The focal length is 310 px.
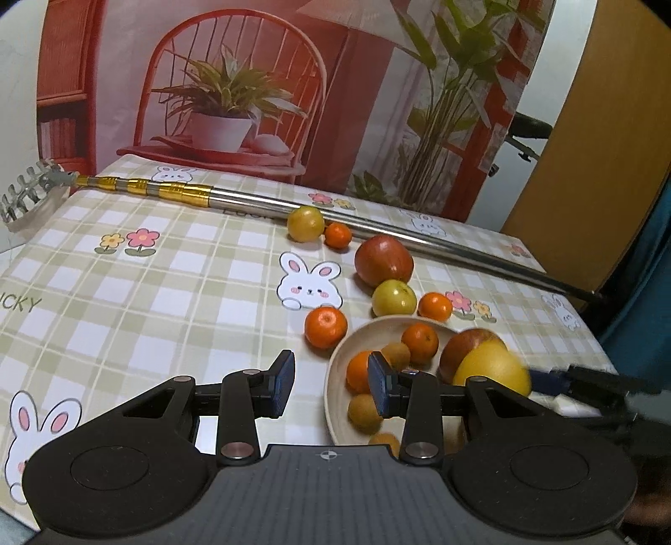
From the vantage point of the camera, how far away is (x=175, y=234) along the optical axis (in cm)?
34.8

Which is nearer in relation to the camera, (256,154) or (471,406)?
(471,406)

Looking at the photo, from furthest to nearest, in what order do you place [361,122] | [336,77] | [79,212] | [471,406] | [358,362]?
[361,122] → [336,77] → [79,212] → [358,362] → [471,406]

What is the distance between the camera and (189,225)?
370mm

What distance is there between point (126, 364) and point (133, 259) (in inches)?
5.36

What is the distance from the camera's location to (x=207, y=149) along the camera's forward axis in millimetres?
638

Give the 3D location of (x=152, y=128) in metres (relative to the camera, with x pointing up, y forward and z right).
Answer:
(0.354, 0.571, -0.403)

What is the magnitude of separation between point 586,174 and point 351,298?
653 mm

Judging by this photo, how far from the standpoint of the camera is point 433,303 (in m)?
0.340

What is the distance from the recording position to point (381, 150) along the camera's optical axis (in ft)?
2.338

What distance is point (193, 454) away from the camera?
5.5cm

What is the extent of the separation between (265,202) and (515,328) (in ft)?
1.297

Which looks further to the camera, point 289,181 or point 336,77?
point 289,181

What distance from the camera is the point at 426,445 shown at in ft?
0.204

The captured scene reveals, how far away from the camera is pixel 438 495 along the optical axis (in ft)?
0.152

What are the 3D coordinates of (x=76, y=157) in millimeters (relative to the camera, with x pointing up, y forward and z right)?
(313, 540, -624)

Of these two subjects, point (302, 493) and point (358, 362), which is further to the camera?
point (358, 362)

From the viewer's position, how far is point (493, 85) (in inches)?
23.85

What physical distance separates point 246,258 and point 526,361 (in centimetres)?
37.6

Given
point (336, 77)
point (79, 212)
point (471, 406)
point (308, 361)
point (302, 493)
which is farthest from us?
point (336, 77)

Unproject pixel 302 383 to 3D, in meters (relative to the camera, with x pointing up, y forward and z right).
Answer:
(-0.082, 0.250, -0.023)

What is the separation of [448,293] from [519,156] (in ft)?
2.941

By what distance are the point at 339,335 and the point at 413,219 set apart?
375 millimetres
